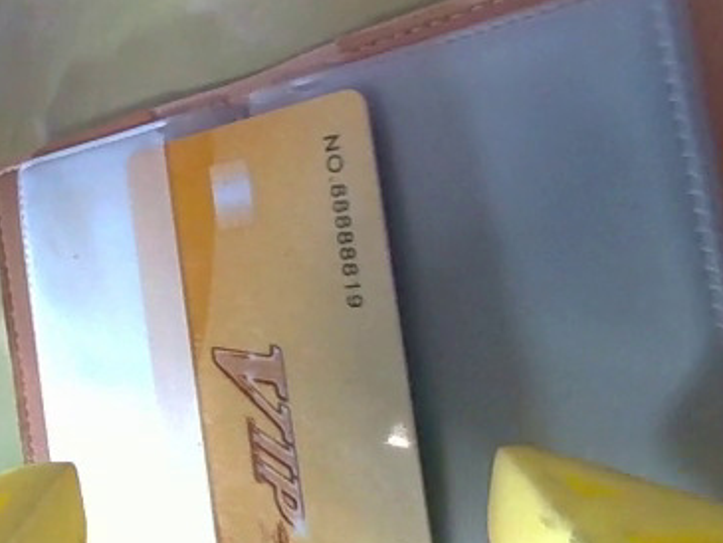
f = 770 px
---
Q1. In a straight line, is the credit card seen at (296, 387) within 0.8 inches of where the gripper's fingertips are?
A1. no

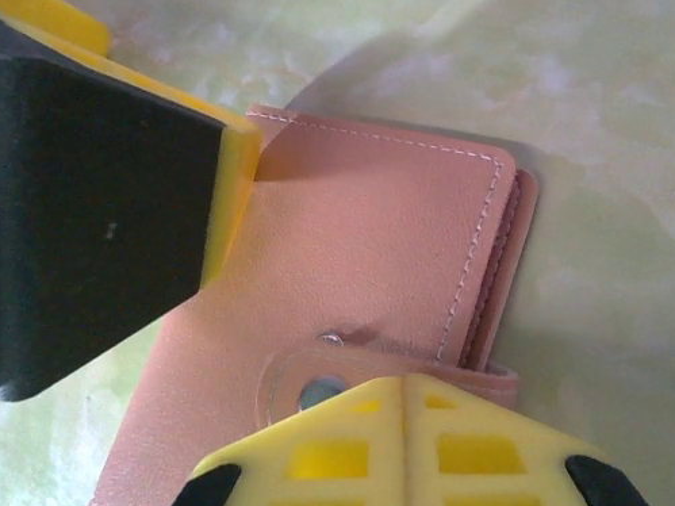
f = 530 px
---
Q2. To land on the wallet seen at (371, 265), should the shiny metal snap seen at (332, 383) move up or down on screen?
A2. up

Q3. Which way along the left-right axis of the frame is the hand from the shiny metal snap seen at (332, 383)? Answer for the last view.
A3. right

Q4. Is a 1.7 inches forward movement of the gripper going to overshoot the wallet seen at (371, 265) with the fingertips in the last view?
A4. yes

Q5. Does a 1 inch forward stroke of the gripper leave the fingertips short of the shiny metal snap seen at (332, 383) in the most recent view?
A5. no

